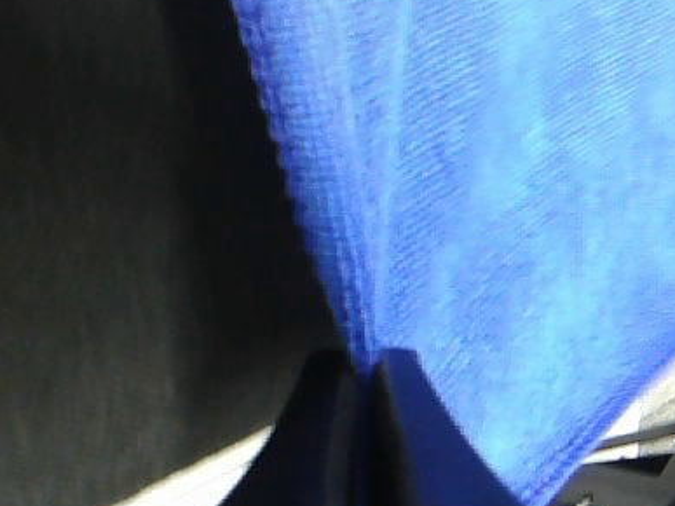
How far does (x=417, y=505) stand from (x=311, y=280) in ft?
0.34

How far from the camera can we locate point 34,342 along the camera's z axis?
0.503 ft

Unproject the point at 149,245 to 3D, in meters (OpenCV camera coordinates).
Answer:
(-0.035, -0.002, 0.159)

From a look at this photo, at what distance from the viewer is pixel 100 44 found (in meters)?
0.14

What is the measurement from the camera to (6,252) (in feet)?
0.48

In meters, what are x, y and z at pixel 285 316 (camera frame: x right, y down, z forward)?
(-0.011, 0.013, 0.182)

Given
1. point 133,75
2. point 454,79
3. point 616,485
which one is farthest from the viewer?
point 616,485

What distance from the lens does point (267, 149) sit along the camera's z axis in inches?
6.57

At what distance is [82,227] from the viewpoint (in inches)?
5.95

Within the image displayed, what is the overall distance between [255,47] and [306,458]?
8.8cm

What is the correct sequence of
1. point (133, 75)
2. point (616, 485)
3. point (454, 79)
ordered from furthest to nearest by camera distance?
point (616, 485)
point (454, 79)
point (133, 75)

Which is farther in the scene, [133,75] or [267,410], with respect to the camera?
[267,410]

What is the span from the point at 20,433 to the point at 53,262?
3.2 cm

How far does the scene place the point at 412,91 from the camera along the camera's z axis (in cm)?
17.2

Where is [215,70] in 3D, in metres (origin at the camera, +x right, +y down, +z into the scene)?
(-0.022, -0.033, 0.155)

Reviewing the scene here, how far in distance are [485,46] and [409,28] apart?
0.02 metres

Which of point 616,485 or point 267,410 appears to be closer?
point 267,410

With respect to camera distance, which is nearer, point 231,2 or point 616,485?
point 231,2

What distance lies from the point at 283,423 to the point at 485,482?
24 millimetres

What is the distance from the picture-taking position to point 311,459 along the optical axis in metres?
0.09

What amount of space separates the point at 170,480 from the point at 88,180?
2.61 inches

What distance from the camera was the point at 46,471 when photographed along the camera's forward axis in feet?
0.54

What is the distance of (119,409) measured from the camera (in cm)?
16.7
